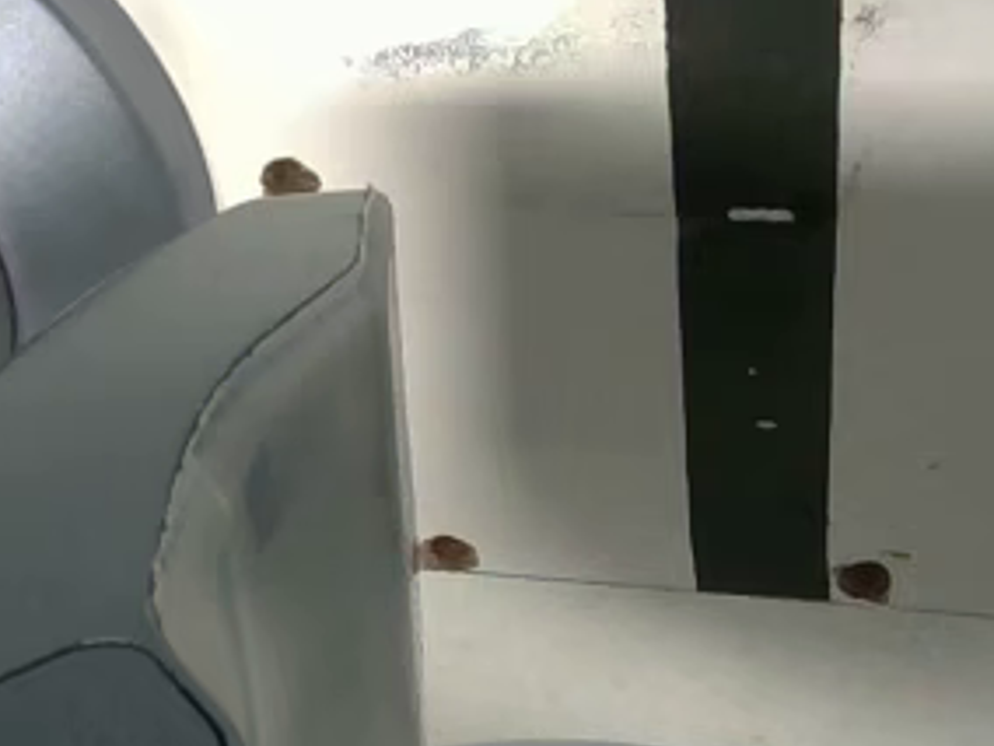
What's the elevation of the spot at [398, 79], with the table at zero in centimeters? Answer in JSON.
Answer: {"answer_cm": 0.0}
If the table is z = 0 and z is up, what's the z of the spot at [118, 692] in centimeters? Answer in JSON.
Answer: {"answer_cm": 11.5}
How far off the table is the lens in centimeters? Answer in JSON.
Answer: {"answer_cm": 15.6}
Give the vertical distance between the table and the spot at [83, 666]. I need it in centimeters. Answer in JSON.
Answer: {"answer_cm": 11.4}
